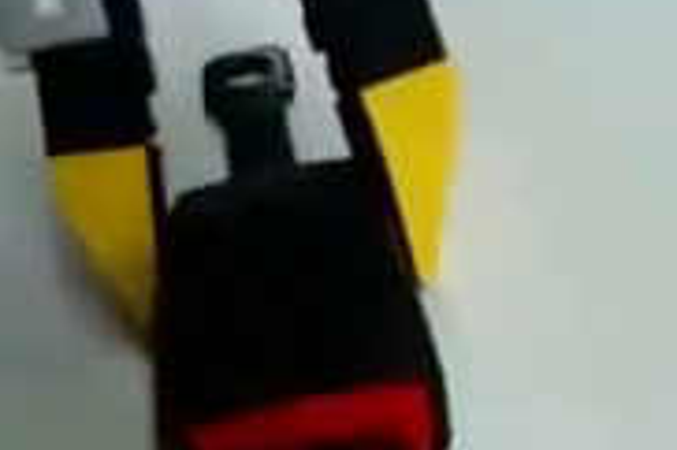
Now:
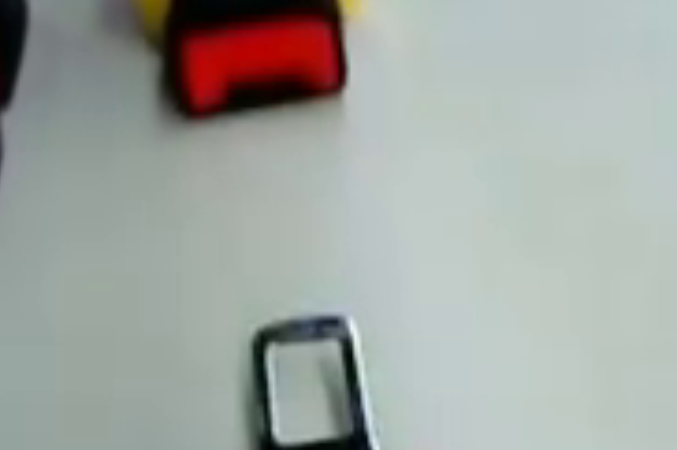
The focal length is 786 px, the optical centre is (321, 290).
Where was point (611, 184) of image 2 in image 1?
out of view
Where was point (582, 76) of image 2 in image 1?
out of view
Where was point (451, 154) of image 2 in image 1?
out of view
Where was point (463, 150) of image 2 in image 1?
out of view
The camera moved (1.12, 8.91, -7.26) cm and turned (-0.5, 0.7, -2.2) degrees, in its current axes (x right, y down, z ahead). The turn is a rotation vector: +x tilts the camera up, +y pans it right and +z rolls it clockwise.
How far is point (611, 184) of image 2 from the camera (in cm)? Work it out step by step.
In image 1: out of view, so can't triangulate
Depth ≈ 19.5 cm
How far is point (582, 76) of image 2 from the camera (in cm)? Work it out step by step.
In image 1: out of view, so can't triangulate
Depth ≈ 22.6 cm
